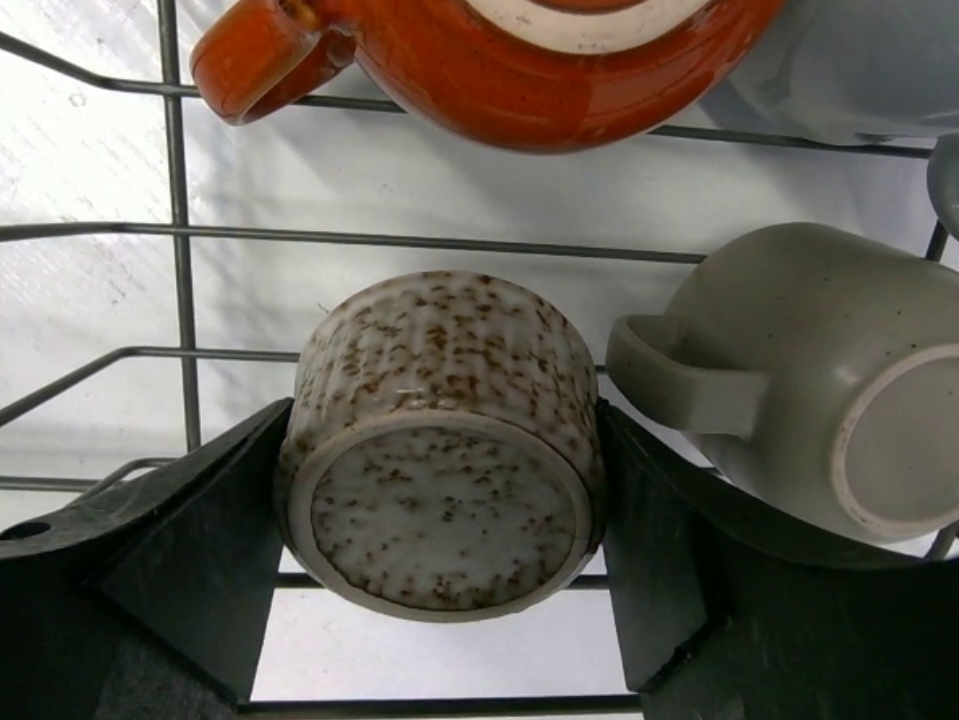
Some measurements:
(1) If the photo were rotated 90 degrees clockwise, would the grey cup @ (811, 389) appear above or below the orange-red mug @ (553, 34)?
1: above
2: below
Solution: 2
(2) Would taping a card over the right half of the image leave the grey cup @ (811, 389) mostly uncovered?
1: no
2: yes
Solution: 1
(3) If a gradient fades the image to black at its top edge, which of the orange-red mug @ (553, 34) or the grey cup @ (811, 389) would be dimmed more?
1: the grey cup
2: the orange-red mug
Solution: 2
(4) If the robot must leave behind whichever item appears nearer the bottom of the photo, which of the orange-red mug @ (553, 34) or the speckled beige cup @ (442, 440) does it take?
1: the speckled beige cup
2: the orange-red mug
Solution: 2
